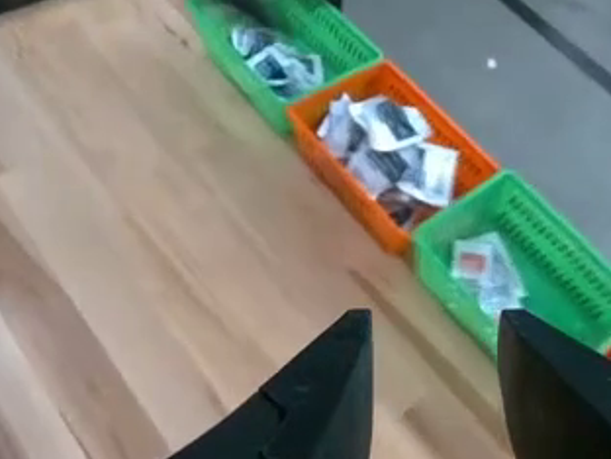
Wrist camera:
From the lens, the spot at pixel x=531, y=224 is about 0.50 meters away.
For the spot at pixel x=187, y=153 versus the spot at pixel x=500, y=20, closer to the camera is the spot at pixel x=187, y=153.
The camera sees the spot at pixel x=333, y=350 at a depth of 0.09 meters.
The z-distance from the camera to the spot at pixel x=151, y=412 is 0.44 meters.
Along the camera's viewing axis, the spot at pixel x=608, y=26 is 2.04 meters out.
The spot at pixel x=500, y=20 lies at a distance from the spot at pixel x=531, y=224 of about 1.71 meters.
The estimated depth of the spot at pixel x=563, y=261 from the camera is 0.49 meters.
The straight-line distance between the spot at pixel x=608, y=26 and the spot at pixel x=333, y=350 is 2.32 meters.
